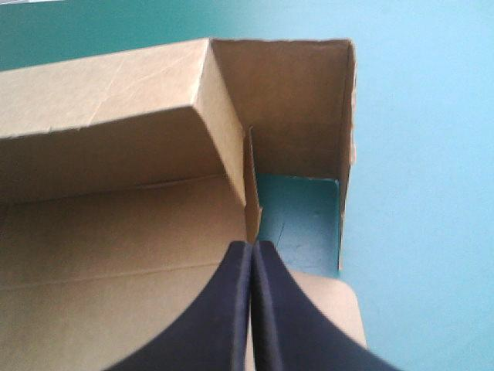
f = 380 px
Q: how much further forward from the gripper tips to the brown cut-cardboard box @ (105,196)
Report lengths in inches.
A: 11.0 in
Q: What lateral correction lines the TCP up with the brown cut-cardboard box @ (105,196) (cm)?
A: left 15.7 cm
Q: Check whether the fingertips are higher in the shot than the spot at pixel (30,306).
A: yes
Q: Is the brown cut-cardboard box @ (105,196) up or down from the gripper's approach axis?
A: down
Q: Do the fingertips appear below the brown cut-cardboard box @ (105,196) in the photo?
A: yes
